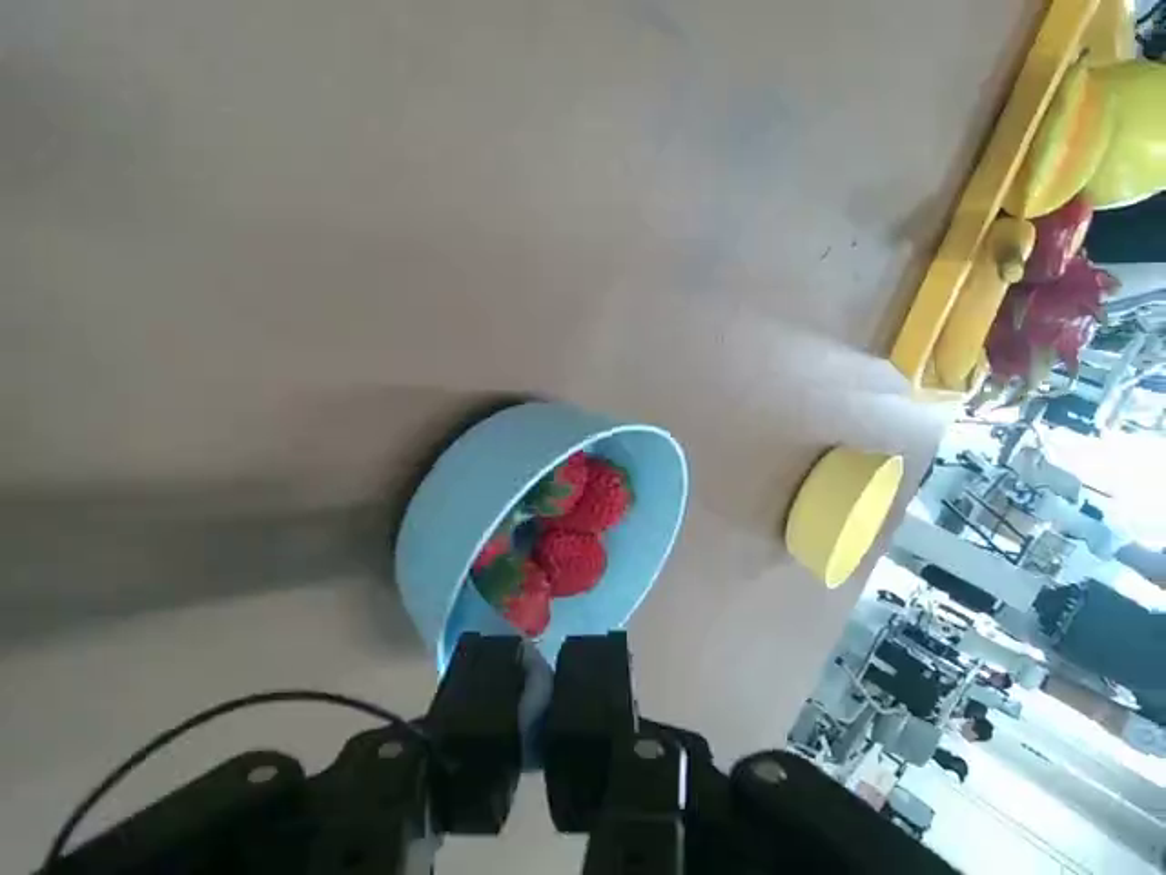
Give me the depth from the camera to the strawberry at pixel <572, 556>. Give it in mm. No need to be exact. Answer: 275
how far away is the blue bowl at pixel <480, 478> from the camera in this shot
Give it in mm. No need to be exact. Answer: 216
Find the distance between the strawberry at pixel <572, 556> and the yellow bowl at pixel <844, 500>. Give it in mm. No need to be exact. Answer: 309
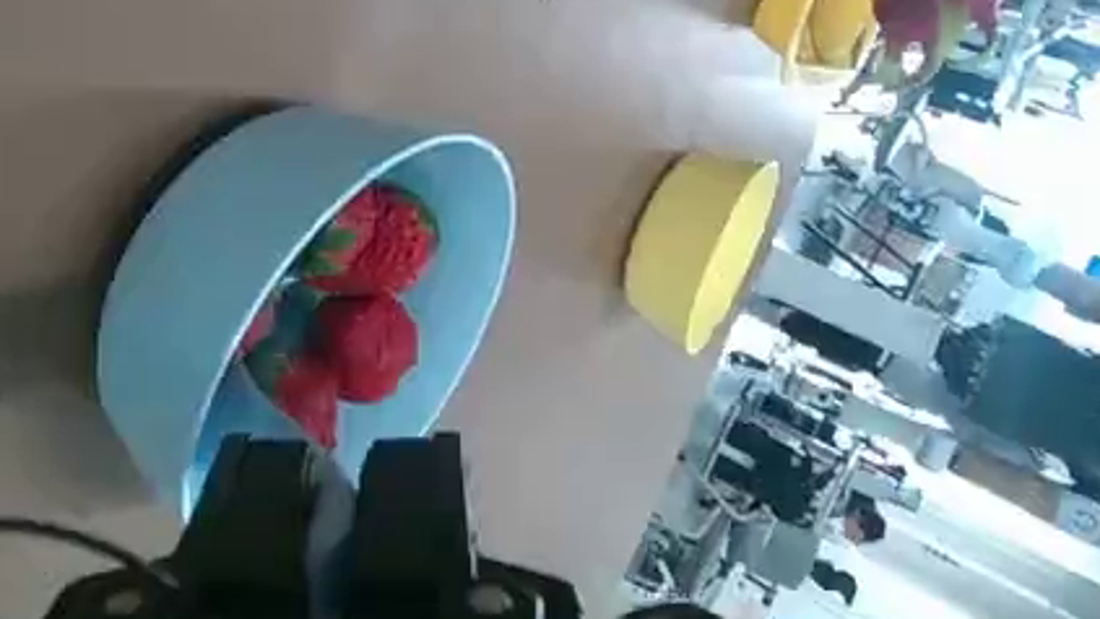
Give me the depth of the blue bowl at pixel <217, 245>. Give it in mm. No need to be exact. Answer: 202
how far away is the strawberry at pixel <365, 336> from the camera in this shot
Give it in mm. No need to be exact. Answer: 260
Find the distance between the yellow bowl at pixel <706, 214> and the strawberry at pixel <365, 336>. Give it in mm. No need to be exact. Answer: 315
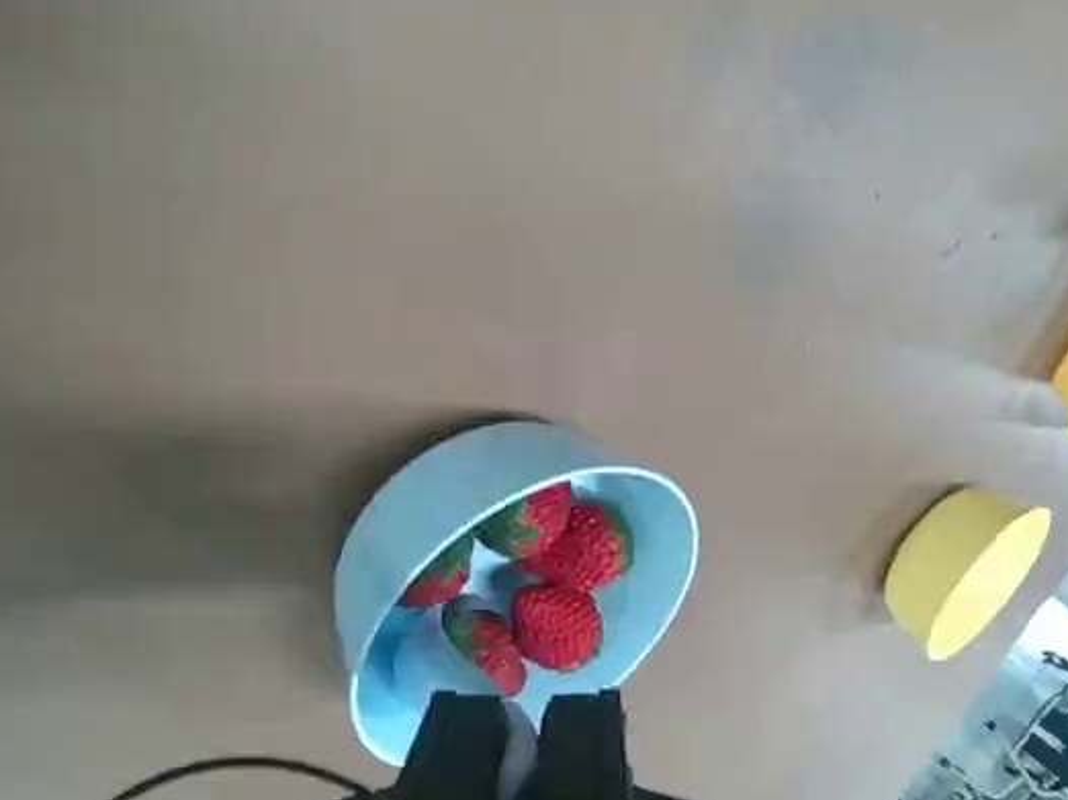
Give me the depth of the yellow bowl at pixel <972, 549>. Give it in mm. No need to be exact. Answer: 460
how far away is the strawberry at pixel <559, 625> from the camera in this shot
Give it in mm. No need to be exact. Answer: 259
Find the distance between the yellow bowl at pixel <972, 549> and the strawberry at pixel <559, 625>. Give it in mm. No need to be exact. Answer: 311
